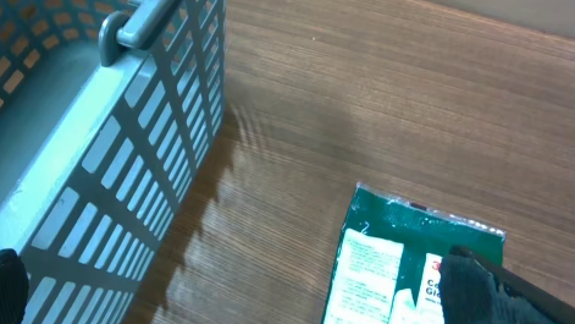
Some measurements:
When listing objects in order starting from the image's left edge, does the green packet at 399,235 come before or after the gripper?
after
Should the operator aim the camera further left or right to frame the basket at 33,116 in the middle?
left
